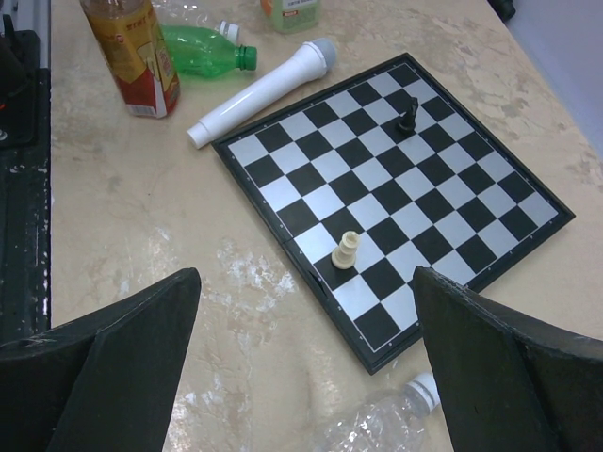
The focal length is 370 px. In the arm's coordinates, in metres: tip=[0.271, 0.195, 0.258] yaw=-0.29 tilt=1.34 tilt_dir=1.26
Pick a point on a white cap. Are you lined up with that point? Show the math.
White cap: at (424, 383)
Spot straight below the gripper: (288, 359)
Gap right in the picture ≈ 0.125 m
Gap up in the picture ≈ -0.024 m
Picture right, in the arm's axes = (cos(yaw), sin(yaw)) = (cos(-0.29), sin(-0.29)) = (0.958, -0.286)
Picture up, in the arm's axes = (-sin(yaw), cos(yaw)) = (0.286, 0.958)
Move = gap right × picture right + gap up × picture up = 0.125 × (0.958, -0.286) + (-0.024) × (0.286, 0.958) = (0.113, -0.059) m
New position = tip + move = (0.271, 0.195) + (0.113, -0.059) = (0.384, 0.136) m
Length of the move = √(0.113² + (-0.059)²) = 0.127 m
Lined up (within 0.02 m)? 0.127 ≥ 0.02, so no
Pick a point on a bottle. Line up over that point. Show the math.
Bottle: at (202, 52)
Spot straight below the gripper: (288, 359)
Gap right in the picture ≈ -0.121 m
Gap up in the picture ≈ 0.368 m
Picture right, in the arm's axes = (cos(yaw), sin(yaw)) = (cos(-0.29), sin(-0.29)) = (0.958, -0.286)
Picture up, in the arm's axes = (-sin(yaw), cos(yaw)) = (0.286, 0.958)
Move = gap right × picture right + gap up × picture up = -0.121 × (0.958, -0.286) + 0.368 × (0.286, 0.958) = (-0.011, 0.387) m
New position = tip + move = (0.271, 0.195) + (-0.011, 0.387) = (0.260, 0.582) m
Length of the move = √((-0.011)² + 0.387²) = 0.387 m
Lined up before moving (within 0.02 m)? 0.387 ≥ 0.02, so no
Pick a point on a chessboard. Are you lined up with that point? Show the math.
Chessboard: at (440, 198)
Spot straight below the gripper: (288, 359)
Gap right in the picture ≈ 0.172 m
Gap up in the picture ≈ 0.178 m
Picture right, in the arm's axes = (cos(yaw), sin(yaw)) = (cos(-0.29), sin(-0.29)) = (0.958, -0.286)
Picture up, in the arm's axes = (-sin(yaw), cos(yaw)) = (0.286, 0.958)
Move = gap right × picture right + gap up × picture up = 0.172 × (0.958, -0.286) + 0.178 × (0.286, 0.958) = (0.216, 0.121) m
New position = tip + move = (0.271, 0.195) + (0.216, 0.121) = (0.487, 0.316) m
Length of the move = √(0.216² + 0.121²) = 0.248 m
Lined up (within 0.02 m)? 0.248 ≥ 0.02, so no
